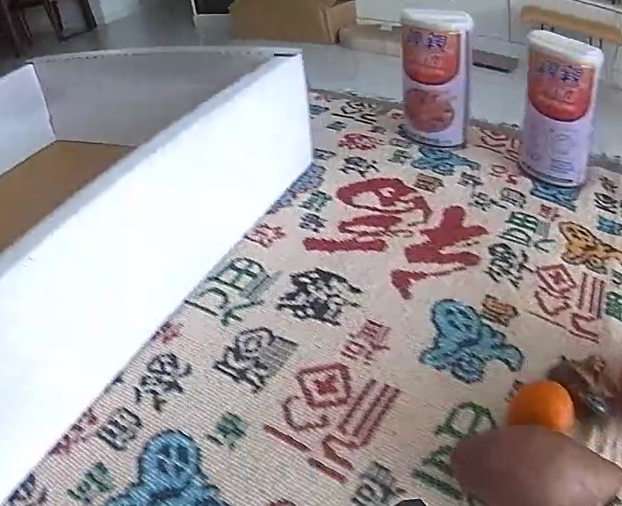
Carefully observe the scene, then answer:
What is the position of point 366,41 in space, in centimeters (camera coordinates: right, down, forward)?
(32.1, -104.5, 254.9)

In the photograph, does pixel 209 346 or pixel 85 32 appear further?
pixel 85 32

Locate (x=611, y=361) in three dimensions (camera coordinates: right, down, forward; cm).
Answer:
(17.9, 5.1, 27.8)

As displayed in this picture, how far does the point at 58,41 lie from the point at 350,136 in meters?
4.078

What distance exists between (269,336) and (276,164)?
0.152m

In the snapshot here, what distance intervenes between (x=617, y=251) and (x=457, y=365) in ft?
0.613

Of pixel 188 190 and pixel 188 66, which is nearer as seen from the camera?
pixel 188 190

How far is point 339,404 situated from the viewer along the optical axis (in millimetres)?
260

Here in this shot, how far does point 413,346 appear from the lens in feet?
0.956

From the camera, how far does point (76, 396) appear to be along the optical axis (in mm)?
248

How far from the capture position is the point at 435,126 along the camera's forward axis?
475 millimetres

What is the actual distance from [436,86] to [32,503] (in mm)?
435

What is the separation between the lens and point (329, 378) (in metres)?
0.273

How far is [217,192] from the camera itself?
0.334 metres

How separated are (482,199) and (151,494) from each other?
325mm

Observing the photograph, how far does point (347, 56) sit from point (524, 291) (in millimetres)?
2434

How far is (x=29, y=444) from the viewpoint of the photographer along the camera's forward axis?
0.724 ft

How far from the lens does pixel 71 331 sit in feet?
0.777

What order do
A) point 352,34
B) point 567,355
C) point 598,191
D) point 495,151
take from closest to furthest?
point 567,355 → point 598,191 → point 495,151 → point 352,34

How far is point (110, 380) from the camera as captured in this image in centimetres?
27.2

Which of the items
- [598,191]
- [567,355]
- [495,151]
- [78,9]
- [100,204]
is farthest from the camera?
[78,9]

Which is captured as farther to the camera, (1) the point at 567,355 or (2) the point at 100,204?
(1) the point at 567,355

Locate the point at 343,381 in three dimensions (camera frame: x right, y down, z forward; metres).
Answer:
(0.018, 0.065, 0.272)
